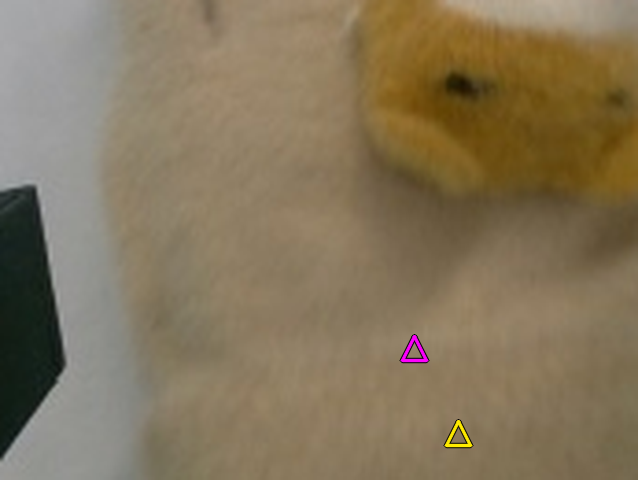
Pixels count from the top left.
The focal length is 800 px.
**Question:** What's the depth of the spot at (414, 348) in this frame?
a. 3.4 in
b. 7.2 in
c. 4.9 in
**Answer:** a

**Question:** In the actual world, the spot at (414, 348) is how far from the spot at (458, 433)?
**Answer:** 0.4 in.

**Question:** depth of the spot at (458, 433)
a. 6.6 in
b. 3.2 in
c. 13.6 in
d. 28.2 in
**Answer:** b

